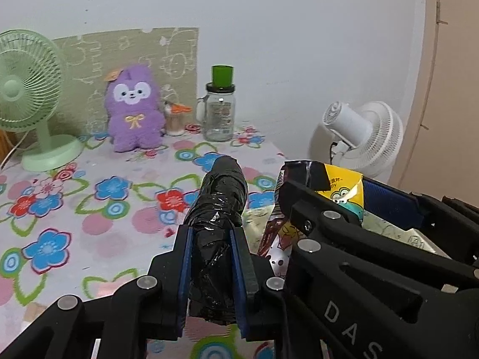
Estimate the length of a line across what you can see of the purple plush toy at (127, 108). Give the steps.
True size ≈ 12.6 cm
Endpoints: (107, 110), (158, 105)
Apparent size = sqrt((158 - 107)^2 + (110 - 105)^2) = 51 px
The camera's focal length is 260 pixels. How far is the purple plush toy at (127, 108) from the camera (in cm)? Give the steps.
Distance from the camera = focal length * true size / apparent size = 260 * 12.6 / 51 = 64.2 cm
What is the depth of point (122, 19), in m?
0.571
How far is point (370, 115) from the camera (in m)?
0.742
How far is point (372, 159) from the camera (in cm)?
67.7
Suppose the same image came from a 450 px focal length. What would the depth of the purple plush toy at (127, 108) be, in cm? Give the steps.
Distance from the camera = focal length * true size / apparent size = 450 * 12.6 / 51 = 111.2 cm
